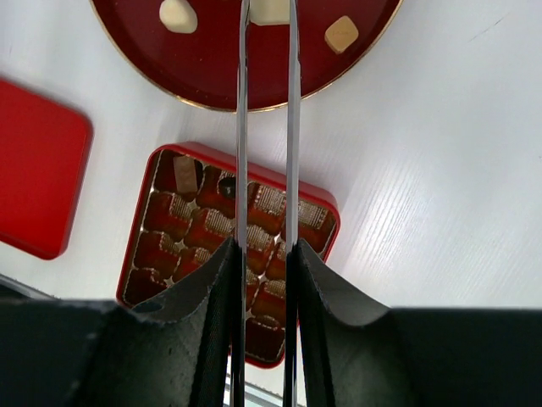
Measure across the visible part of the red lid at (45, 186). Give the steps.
Actual size ≈ 18.7 cm
Edges: (45, 99), (45, 259)
Size in the image = 259 - 99 = 160 px
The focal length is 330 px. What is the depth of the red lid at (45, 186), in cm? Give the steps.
Depth = focal length * actual size / size in the image = 330 * 18.7 / 160 = 38.6 cm
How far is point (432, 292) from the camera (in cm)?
34.8
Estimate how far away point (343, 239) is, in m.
0.349
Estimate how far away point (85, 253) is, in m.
0.397
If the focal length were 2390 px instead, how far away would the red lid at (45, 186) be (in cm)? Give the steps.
Depth = focal length * actual size / size in the image = 2390 * 18.7 / 160 = 279.3 cm
